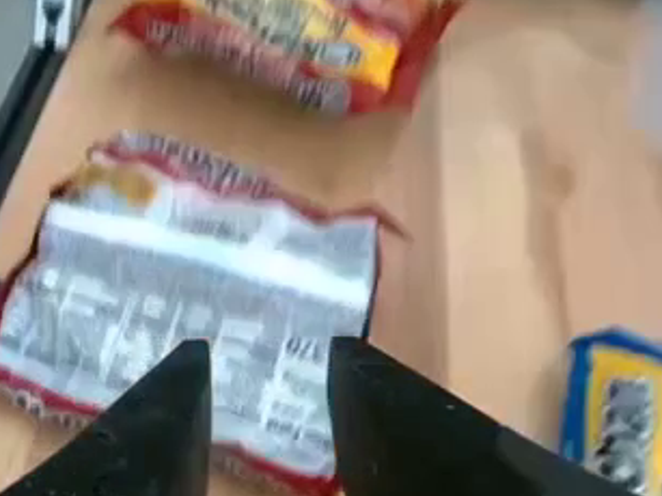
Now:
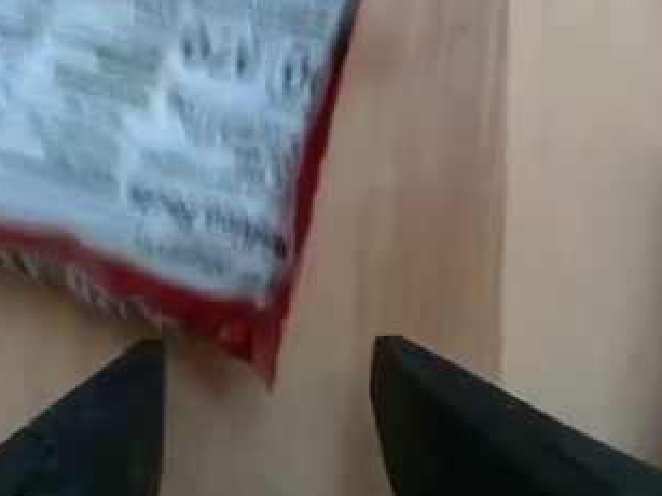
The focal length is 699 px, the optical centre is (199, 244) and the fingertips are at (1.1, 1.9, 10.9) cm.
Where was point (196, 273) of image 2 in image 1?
[300, 462]
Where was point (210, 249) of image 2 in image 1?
[306, 450]
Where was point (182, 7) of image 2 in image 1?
[286, 327]
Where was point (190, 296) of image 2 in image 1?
[296, 474]
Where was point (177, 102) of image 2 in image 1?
[287, 376]
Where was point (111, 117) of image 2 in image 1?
[256, 384]
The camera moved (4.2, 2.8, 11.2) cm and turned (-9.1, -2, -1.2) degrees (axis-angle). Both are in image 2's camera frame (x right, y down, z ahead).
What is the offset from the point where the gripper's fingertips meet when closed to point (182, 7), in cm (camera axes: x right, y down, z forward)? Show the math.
Same point in image 1: (286, 327)
Lens distortion: small
Corrected for the turn = (286, 327) rotated by (9.1, 2, 1.2) degrees = (310, 218)
Parallax in y = 218 - 7 = 211 px
Pixels from centre = 218 - 244 = -26 px
Depth = (focal length * move down - pixels from centre * move ahead) / parallax = (699 * 2.8 - (-26) * 11.2) / 211 = (1957.2 - (-291.2)) / 211 = 2248.4 / 211 = 10.7 cm
Right of the camera = (x - centre x) * depth / focal length = (182 - 199) * 10.7 / 699 = -0.3 cm
Down from the camera = (y - centre y) * depth / focal length = (7 - 244) * 10.7 / 699 = -3.6 cm
From the fingertips = (right, down, depth) - fingertips = (-0.3, -3.6, 10.7) - (1.1, 1.9, 10.9) = (-1.4, -5.5, -0.2) cm
Between the fingers? no
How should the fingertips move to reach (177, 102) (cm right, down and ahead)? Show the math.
Same point in image 1: (287, 376)
Lens distortion: small
Corrected for the turn = (287, 376) rotated by (9.1, 2, 1.2) degrees = (309, 266)
Parallax in y = 266 - 102 = 164 px
Pixels from centre = 266 - 244 = 22 px
Depth = (focal length * move down - pixels from centre * move ahead) / parallax = (699 * 2.8 - 22 * 11.2) / 164 = (1957.2 - 246.4) / 164 = 1710.8 / 164 = 10.4 cm
Right of the camera = (x - centre x) * depth / focal length = (177 - 199) * 10.4 / 699 = -0.3 cm
Down from the camera = (y - centre y) * depth / focal length = (102 - 244) * 10.4 / 699 = -2.1 cm
From the fingertips = (right, down, depth) - fingertips = (-0.3, -2.1, 10.4) - (1.1, 1.9, 10.9) = (-1.4, -4.0, -0.5) cm
Between the fingers? no
